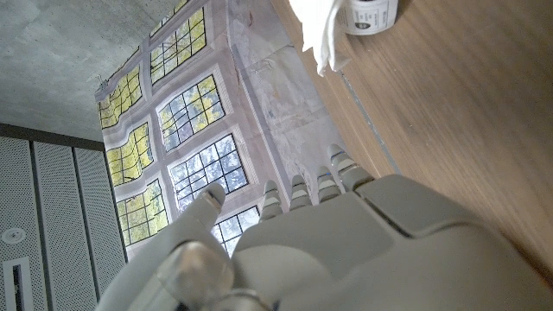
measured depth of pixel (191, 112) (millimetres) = 692
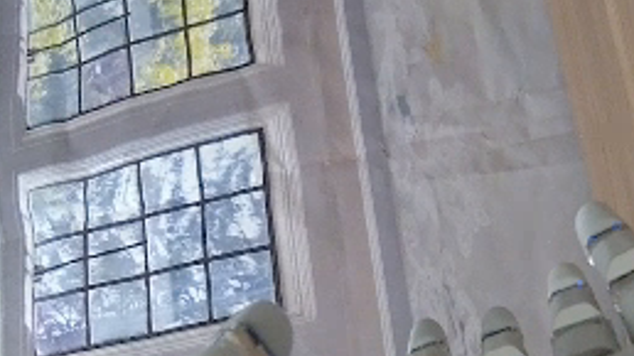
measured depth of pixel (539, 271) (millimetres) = 457
